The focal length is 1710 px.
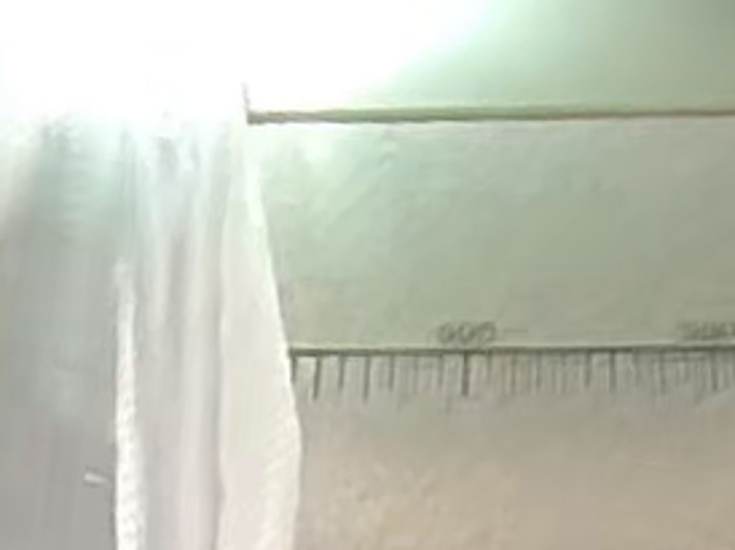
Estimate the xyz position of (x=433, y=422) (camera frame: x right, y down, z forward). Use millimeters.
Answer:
(13, 29, 340)

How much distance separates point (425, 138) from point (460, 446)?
8.2 centimetres

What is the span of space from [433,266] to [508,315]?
0.066 ft

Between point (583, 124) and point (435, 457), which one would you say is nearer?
point (435, 457)

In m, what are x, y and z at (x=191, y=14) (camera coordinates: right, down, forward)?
(-0.041, -0.061, 0.405)

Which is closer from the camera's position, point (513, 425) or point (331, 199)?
point (513, 425)

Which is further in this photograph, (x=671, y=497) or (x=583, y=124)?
(x=583, y=124)

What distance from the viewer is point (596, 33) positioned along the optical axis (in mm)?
403

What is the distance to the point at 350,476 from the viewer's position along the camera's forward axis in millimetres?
337

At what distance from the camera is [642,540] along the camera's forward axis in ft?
1.108

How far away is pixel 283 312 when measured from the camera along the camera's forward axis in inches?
13.91

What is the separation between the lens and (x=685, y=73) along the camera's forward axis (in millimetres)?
393

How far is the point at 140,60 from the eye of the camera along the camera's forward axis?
0.394 meters

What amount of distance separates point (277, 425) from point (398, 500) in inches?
1.10

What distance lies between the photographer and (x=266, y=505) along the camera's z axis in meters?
0.324

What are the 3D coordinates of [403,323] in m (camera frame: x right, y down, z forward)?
(0.008, 0.010, 0.354)

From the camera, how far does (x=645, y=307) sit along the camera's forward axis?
352 mm

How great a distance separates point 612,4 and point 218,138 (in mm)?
100

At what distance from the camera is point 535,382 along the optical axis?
0.343m

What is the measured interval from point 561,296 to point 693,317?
0.092 feet

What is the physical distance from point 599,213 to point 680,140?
1.09 inches
